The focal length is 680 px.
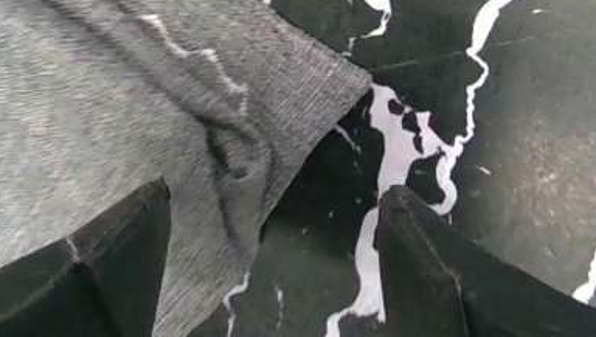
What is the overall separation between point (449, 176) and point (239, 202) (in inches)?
2.12

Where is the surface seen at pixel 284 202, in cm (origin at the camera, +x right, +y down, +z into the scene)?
(-0.3, 0.9, 17.4)

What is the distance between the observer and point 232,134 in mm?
170

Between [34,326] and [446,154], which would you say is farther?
[446,154]

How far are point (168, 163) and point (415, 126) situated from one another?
6.4cm

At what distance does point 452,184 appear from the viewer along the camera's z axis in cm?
16.3

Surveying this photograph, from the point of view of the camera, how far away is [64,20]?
0.17 metres

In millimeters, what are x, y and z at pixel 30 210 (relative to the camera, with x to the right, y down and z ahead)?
(-75, 12, 191)

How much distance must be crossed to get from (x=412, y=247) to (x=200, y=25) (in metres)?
0.08

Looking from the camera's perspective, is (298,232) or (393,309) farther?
(298,232)

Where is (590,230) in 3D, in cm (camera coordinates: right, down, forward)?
(6.9, 1.5, 16.0)

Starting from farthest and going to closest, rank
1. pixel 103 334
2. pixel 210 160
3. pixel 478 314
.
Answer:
pixel 210 160 > pixel 103 334 > pixel 478 314

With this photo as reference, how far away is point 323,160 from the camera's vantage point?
16.8 centimetres

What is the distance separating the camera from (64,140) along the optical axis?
0.18 meters

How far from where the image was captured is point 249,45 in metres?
0.16

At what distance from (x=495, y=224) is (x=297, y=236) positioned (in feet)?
0.16

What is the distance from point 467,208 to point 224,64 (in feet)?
0.23

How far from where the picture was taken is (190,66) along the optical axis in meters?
0.17

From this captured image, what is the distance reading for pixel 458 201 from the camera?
16.4 cm

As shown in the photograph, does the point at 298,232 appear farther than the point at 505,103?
Yes

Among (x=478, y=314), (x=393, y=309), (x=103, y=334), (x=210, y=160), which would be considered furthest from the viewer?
(x=210, y=160)

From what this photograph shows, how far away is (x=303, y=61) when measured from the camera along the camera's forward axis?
0.524 ft

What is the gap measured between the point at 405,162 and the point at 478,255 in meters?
0.06
